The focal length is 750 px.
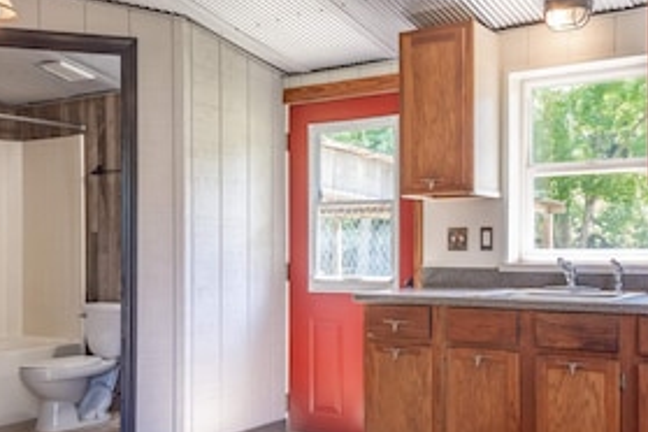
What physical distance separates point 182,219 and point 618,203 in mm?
2180

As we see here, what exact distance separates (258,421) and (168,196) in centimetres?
145

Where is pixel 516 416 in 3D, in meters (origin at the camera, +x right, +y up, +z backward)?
(0.79, -0.82, -2.97)

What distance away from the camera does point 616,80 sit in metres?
3.47

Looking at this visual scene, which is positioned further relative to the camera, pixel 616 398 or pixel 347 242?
pixel 347 242

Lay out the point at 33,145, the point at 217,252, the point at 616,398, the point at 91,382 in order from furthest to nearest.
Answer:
the point at 33,145 → the point at 91,382 → the point at 217,252 → the point at 616,398

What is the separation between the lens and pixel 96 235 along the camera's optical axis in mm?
5492

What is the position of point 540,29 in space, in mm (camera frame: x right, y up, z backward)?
(1060, 909, -3626)

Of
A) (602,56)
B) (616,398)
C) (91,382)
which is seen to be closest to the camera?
(616,398)

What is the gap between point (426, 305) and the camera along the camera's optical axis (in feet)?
10.7

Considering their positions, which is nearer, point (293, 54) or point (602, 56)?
point (602, 56)

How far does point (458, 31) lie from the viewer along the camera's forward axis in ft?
11.6

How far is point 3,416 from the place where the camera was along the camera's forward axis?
4.92 metres

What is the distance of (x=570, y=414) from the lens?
2833mm

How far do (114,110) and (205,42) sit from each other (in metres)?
1.59

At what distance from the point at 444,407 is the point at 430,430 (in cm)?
13

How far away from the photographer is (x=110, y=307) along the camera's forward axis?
16.7ft

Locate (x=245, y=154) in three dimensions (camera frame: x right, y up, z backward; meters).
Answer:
(-0.45, 0.35, -4.42)

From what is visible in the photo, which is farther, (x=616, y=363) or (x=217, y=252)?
(x=217, y=252)

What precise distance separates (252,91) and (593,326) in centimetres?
251

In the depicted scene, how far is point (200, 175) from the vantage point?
13.4 feet

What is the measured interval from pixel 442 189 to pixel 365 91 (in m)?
1.09

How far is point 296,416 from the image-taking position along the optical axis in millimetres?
4629
